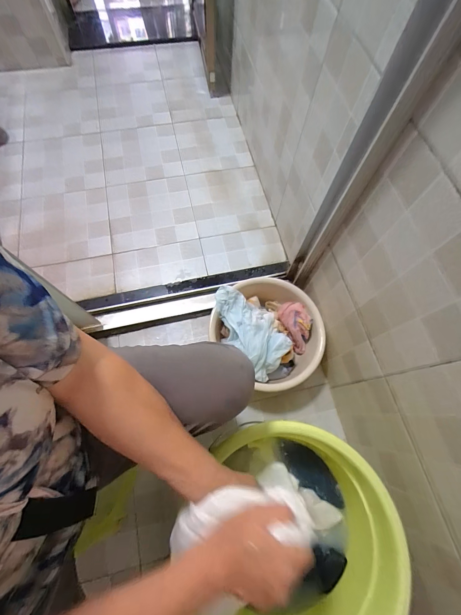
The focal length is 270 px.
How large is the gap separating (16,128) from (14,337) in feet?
4.356

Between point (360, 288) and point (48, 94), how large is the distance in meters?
1.428

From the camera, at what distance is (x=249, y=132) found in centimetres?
108.0

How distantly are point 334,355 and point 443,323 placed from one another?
1.153 ft

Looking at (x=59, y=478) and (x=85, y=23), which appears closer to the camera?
(x=59, y=478)

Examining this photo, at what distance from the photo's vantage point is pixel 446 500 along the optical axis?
46.0 centimetres

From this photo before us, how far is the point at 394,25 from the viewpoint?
39.1 centimetres

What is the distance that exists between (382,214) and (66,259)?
2.988 feet

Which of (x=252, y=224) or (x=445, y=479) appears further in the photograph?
(x=252, y=224)

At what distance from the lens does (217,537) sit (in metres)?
0.299

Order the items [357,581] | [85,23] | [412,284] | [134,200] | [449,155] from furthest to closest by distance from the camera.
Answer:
1. [85,23]
2. [134,200]
3. [357,581]
4. [412,284]
5. [449,155]

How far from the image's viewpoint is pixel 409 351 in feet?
1.537

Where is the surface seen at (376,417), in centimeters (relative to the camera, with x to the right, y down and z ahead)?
(33.3, 25.1, 61.9)

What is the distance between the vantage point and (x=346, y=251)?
0.589 m

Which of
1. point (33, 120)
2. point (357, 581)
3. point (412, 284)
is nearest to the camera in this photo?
point (412, 284)

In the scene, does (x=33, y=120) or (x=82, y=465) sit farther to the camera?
(x=33, y=120)

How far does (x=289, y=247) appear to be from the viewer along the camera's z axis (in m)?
0.900

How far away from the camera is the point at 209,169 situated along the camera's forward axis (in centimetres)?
105.7

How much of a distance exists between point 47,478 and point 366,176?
619 millimetres

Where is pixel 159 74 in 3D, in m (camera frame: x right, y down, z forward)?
(-0.300, -0.986, 1.152)

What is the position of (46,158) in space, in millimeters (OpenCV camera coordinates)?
(-711, -574, 1047)

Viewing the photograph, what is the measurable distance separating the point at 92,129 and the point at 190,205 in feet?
1.782

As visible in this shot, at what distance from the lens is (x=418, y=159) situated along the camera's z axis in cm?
38.1
